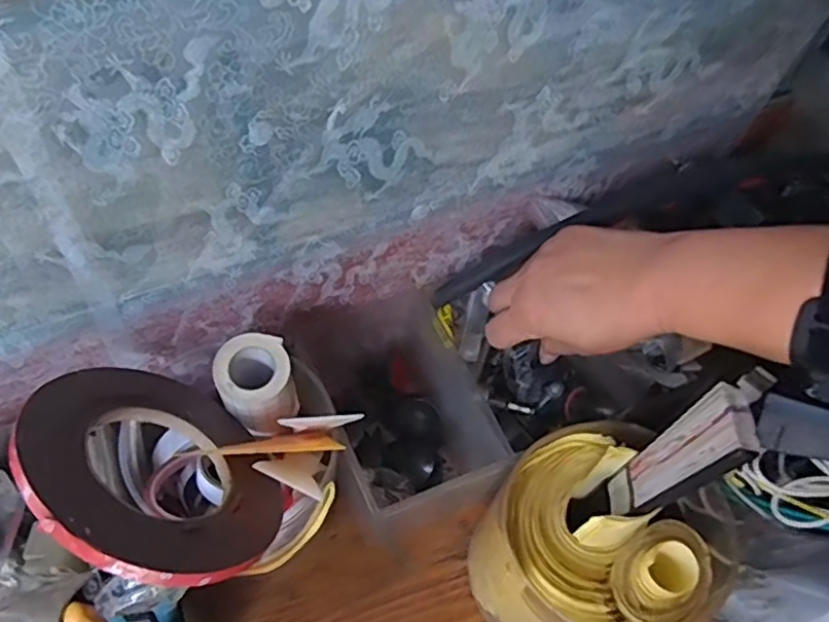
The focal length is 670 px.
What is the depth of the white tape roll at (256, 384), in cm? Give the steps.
Edge pixels: (256, 332), (256, 436)
Actual size ≈ 6.2 cm
Apparent size = 436 - 332 = 104 px
Distance from the camera = focal length × actual size / apparent size = 670 × 6.2 / 104 = 39.9 cm
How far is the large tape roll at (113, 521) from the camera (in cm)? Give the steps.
Edge pixels: (15, 484), (278, 484)
Actual size ≈ 13.3 cm
Apparent size = 278 - 15 = 263 px
Distance from the camera = focal length × actual size / apparent size = 670 × 13.3 / 263 = 33.9 cm
